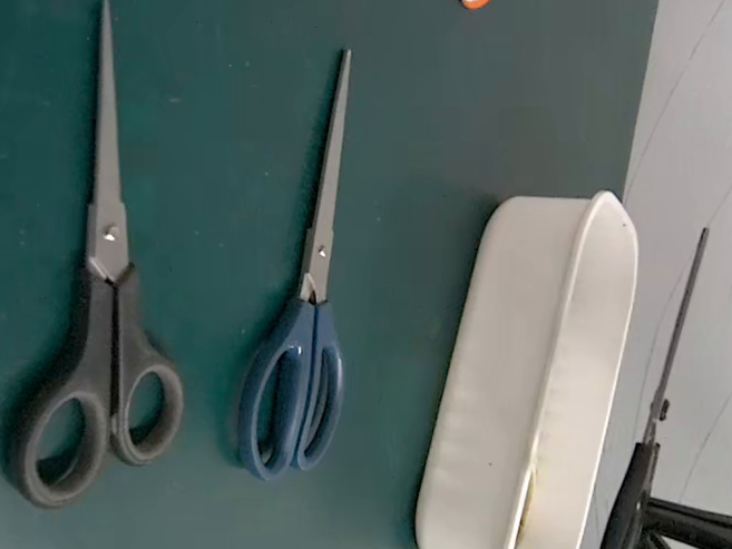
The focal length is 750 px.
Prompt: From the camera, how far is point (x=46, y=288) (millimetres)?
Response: 209 millimetres

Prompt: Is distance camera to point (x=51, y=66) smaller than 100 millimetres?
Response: no

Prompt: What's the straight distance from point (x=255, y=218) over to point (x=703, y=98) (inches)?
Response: 25 inches

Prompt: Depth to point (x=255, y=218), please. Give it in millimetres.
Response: 283 millimetres

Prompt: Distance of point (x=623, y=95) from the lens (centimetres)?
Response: 69 centimetres

